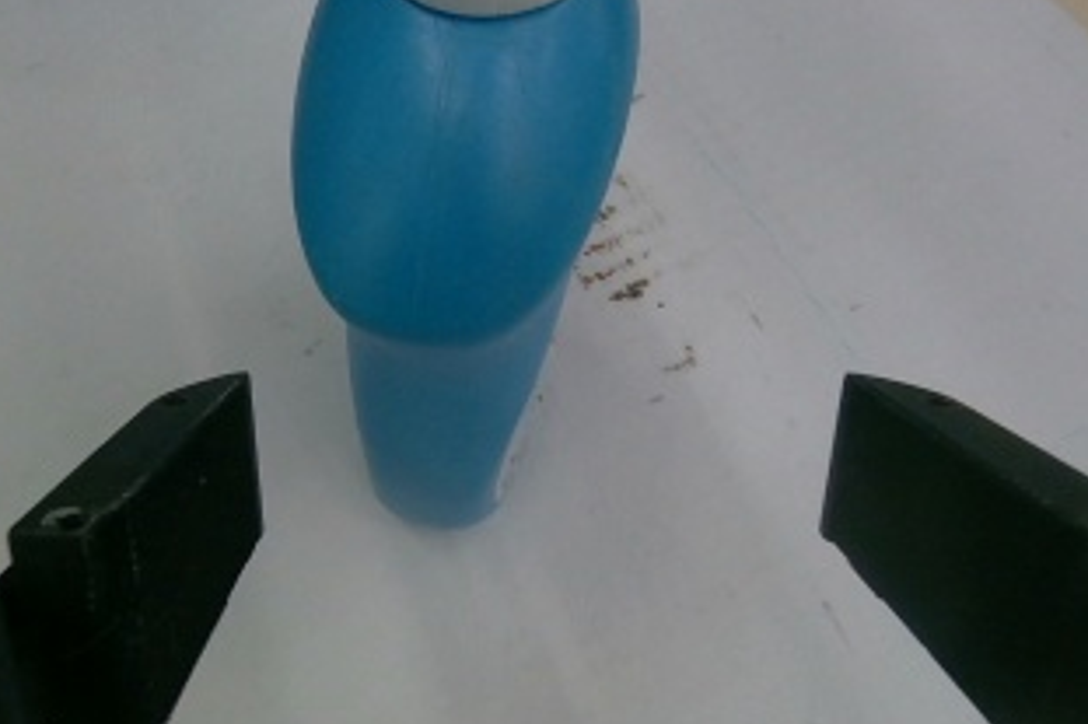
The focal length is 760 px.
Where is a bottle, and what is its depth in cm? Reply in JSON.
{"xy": [460, 253], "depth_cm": 10.9}
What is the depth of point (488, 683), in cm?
22.8
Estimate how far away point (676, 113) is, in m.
0.320
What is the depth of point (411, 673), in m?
0.229
